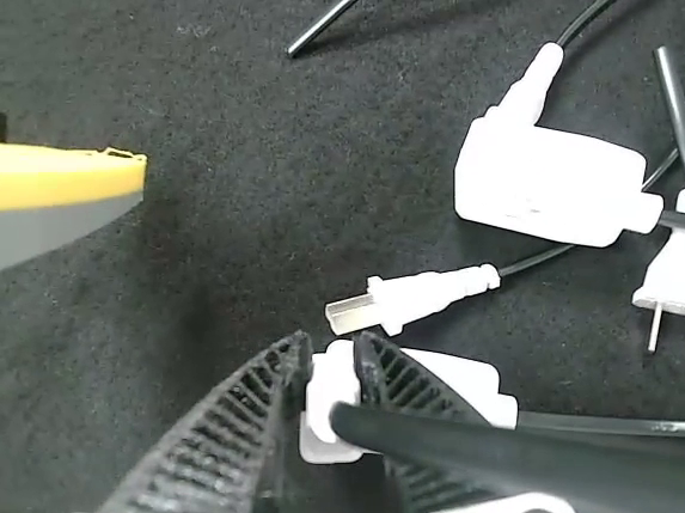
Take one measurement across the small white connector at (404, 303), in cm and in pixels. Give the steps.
Actual size ≈ 4.7 cm
Opposite edges: (325, 312), (472, 296)
Size in pixels = sqrt((472 - 325)^2 + (312 - 296)^2) = 148 px
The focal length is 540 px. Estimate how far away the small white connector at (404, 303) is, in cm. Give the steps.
Depth = focal length * actual size / size in pixels = 540 * 4.7 / 148 = 17.1 cm
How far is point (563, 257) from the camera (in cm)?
16.9
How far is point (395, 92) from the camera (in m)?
0.190
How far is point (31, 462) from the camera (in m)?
0.183
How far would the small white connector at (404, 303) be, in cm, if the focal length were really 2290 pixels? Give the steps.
Depth = focal length * actual size / size in pixels = 2290 * 4.7 / 148 = 72.7 cm
